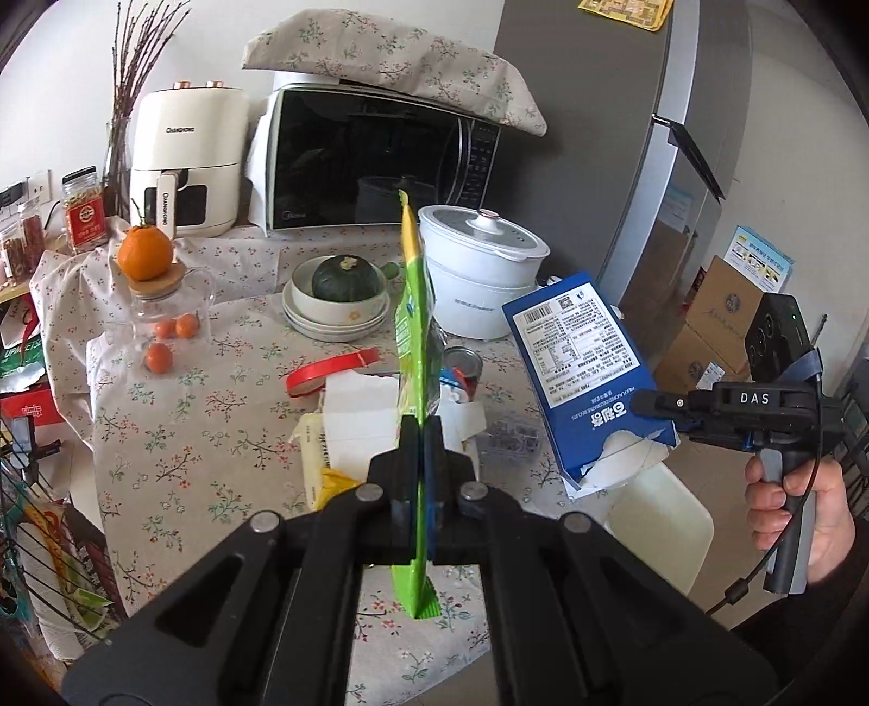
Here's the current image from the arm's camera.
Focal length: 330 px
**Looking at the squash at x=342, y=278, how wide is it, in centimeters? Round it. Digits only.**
10

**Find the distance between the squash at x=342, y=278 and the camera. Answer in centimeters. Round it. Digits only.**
46

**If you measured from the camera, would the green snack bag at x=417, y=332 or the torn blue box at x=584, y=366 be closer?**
green snack bag

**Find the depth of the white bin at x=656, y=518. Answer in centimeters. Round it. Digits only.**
46

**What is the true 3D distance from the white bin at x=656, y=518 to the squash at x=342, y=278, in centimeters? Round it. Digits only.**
72

